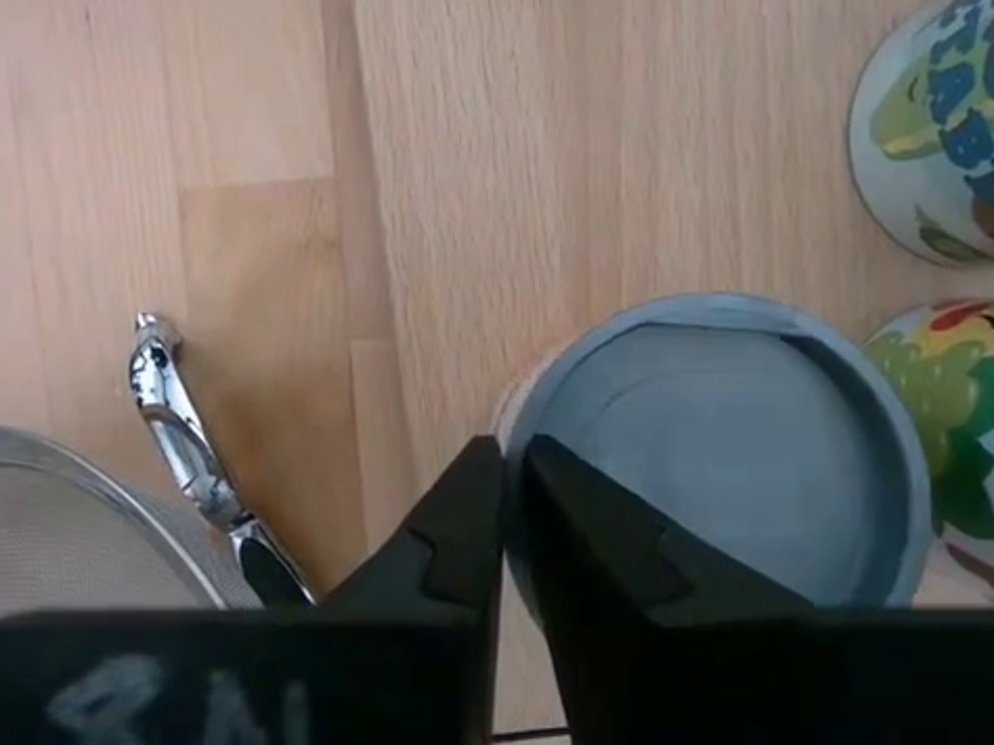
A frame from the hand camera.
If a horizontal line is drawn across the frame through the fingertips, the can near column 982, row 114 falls above it.
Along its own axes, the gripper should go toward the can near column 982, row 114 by 8.4 cm right and 5.6 cm up.
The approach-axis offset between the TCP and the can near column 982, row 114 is 3.0 cm.
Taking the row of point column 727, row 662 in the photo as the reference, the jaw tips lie above it.
